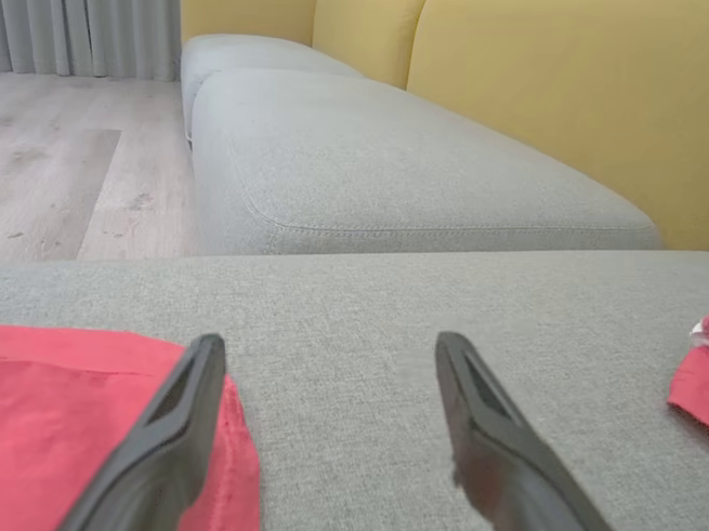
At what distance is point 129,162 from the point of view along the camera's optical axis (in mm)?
1701

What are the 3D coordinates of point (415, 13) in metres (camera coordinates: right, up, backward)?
(0.168, 0.703, -1.543)

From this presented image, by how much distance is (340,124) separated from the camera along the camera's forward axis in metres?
0.818

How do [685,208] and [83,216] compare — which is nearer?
[685,208]

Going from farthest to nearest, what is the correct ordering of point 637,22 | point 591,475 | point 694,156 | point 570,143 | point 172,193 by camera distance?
1. point 172,193
2. point 570,143
3. point 637,22
4. point 694,156
5. point 591,475

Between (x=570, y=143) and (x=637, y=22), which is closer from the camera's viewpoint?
(x=637, y=22)

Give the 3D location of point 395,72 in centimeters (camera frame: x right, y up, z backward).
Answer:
(12.0, 56.7, -161.9)

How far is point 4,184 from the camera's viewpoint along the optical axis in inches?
56.03

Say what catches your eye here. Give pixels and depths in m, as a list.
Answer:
- padded sofa backrest [677,82]: 0.741 m

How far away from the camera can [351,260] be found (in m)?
0.382

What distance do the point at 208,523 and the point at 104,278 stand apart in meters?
0.210

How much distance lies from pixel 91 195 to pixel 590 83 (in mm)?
1223

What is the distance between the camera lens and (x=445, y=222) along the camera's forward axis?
0.587 metres

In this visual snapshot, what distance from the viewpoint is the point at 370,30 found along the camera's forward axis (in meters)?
1.800

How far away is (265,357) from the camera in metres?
0.250

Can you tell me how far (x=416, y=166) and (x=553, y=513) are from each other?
625mm

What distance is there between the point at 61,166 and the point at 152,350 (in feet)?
5.470

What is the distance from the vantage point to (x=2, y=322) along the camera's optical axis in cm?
25.5
